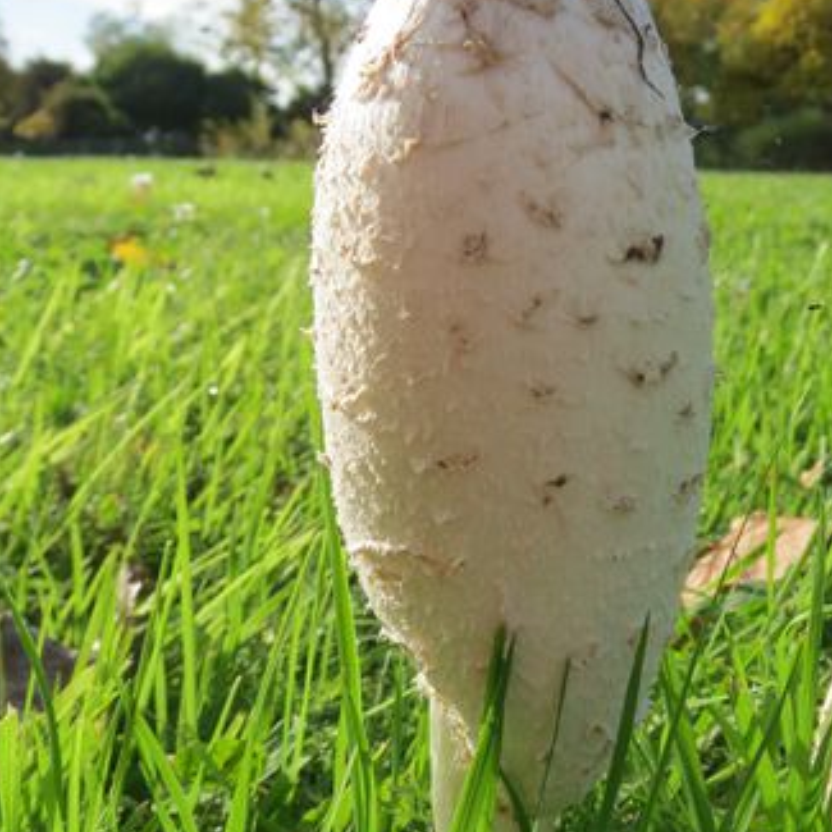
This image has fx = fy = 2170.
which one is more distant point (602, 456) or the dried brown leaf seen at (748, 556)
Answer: the dried brown leaf seen at (748, 556)
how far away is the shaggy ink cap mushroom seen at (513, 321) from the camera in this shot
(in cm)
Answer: 34.8 cm
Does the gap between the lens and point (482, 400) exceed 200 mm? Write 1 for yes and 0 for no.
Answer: 1
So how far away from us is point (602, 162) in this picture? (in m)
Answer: 0.351 m
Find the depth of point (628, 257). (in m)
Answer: 0.353 m
